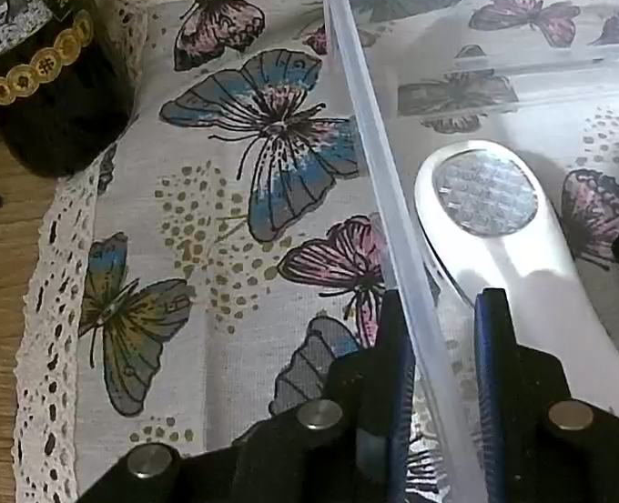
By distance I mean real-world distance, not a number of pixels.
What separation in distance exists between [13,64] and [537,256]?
20.0 cm

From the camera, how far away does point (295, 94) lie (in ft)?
0.771

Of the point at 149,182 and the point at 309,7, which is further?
the point at 309,7

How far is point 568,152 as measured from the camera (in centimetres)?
20.5

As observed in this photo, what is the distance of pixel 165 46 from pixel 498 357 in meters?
0.230

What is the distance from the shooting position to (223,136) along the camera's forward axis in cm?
22.9

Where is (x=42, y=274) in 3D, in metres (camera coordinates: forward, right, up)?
(0.215, -0.112, -0.013)

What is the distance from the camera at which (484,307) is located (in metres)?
0.108

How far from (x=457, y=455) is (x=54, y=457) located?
0.459 feet

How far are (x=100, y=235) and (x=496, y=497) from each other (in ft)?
0.605

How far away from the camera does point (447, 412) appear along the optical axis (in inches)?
3.85

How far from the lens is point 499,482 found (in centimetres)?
7.2

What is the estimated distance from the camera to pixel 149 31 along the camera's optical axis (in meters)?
0.259

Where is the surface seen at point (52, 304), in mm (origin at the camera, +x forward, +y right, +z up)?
(204, -102, -23)

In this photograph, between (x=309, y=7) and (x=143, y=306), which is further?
(x=309, y=7)

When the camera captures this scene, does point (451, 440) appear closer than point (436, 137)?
Yes

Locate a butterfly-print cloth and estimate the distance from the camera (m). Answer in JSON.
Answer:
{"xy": [229, 144], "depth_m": 0.227}

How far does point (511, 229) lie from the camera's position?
14.9cm

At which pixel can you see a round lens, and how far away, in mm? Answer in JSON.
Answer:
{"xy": [487, 190], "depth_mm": 157}
